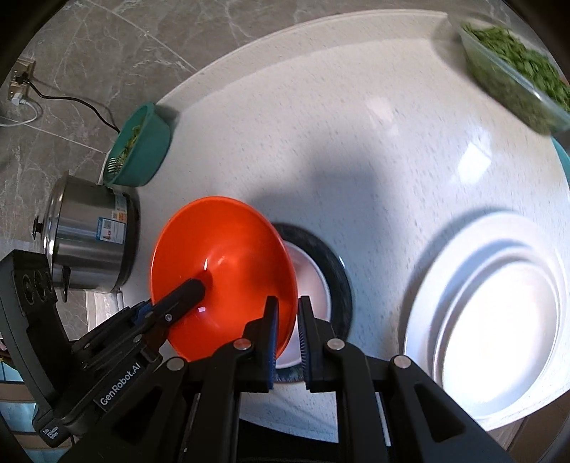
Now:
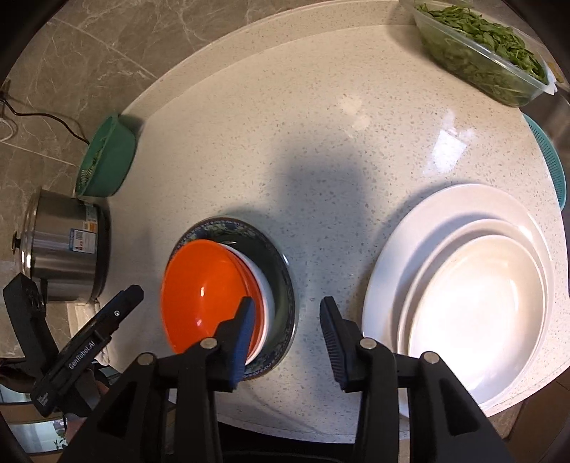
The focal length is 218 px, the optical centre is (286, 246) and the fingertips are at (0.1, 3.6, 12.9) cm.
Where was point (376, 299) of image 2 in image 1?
[418, 315]
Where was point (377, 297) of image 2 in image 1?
[419, 313]
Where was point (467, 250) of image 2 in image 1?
[500, 275]
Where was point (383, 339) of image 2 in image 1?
[420, 355]
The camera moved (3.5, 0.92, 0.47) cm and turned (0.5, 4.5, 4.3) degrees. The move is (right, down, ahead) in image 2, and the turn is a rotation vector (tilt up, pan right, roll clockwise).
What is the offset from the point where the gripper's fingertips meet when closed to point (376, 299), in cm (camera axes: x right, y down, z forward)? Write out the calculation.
In image 1: (418, 315)
Lens distortion: too large to triangulate
Depth ≈ 16.0 cm
Right of the camera ≈ 7.2 cm
Down from the camera ≈ 4.2 cm
Offset = (right, down, depth) - fingertips = (7.2, 4.2, 16.0) - (0.1, 3.6, 12.9) = (7.1, 0.6, 3.1) cm
Between the fingers? no
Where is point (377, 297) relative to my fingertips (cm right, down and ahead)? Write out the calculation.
In image 1: (419, 313)
Lens distortion: too large to triangulate
Depth ≈ 16.0 cm
Right of the camera ≈ 7.2 cm
Down from the camera ≈ 4.1 cm
Offset = (right, down, depth) - fingertips = (7.2, 4.1, 16.0) - (0.1, 3.6, 12.9) = (7.1, 0.5, 3.1) cm
Between the fingers? no
